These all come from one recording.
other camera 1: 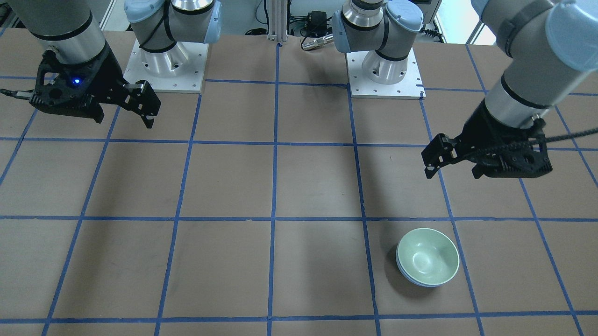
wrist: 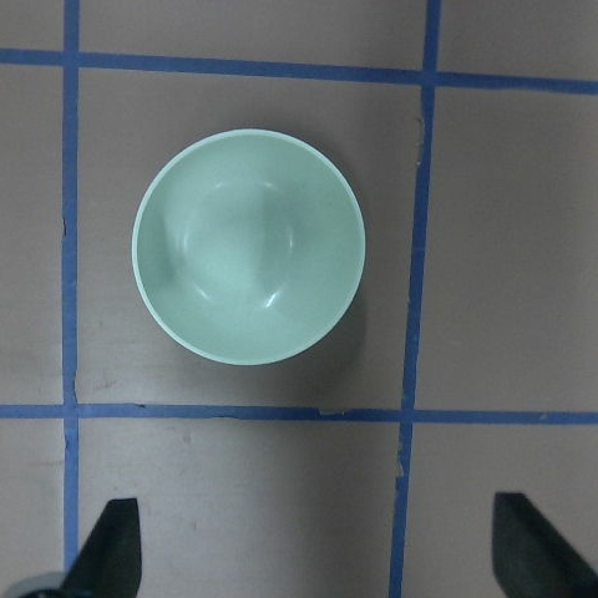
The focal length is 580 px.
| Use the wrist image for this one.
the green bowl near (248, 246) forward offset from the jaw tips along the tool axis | 243 millimetres |
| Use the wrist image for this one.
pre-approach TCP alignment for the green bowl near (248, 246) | left by 27 millimetres, up by 68 millimetres |
